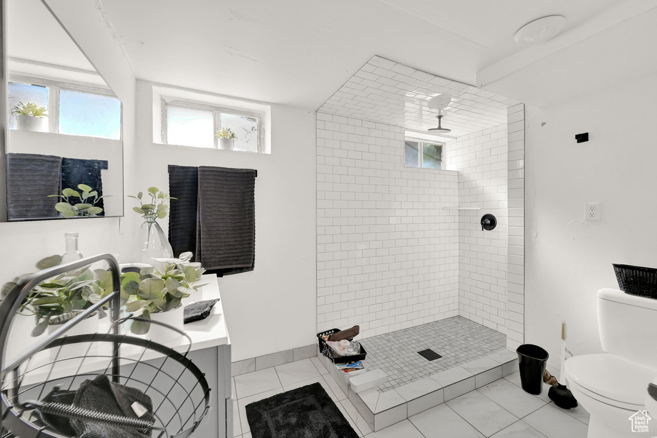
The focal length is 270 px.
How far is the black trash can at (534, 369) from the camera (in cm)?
204.1
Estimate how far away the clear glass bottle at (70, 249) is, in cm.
93.1
